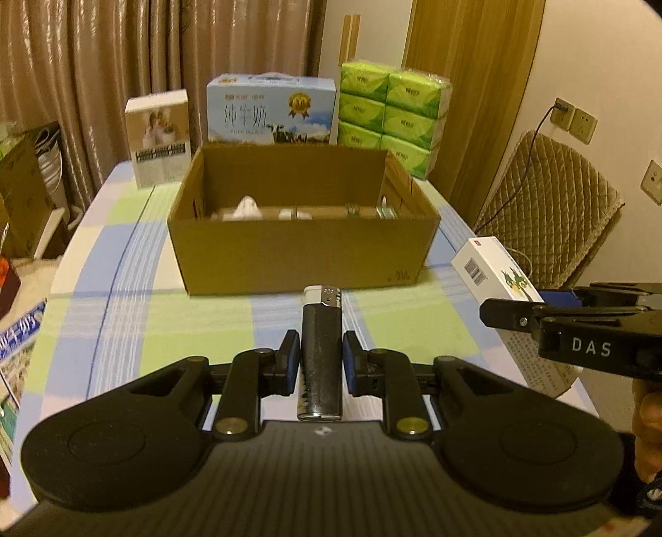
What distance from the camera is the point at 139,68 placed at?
40.46 inches

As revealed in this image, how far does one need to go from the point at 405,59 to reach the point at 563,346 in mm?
796

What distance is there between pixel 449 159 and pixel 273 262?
797 mm

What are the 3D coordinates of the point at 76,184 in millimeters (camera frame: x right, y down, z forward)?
(-1351, -431, 1252)

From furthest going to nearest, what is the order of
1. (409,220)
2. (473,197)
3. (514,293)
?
(473,197)
(409,220)
(514,293)

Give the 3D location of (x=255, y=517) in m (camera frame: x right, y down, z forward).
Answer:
(-0.011, 0.041, 0.036)

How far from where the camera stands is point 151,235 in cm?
48.2

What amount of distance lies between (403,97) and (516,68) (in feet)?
1.74

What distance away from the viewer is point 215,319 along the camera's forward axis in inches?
15.11

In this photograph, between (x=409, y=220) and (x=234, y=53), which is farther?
(x=234, y=53)

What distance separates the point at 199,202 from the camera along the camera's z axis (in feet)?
1.51

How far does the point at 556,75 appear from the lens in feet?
2.07

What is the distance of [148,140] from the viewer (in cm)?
51.8

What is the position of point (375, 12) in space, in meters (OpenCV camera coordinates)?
(0.162, -0.783, 0.714)

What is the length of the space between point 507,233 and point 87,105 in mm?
1924

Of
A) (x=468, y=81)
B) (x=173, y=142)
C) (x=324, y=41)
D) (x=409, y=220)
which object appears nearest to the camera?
(x=409, y=220)

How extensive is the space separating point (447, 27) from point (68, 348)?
1053 mm

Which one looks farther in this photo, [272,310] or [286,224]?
[272,310]

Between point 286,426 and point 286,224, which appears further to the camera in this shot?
point 286,224

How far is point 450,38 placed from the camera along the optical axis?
622 millimetres

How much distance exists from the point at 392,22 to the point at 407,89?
27.6 cm

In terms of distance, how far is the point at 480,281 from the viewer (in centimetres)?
19.3

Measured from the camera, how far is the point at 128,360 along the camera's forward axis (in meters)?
0.31
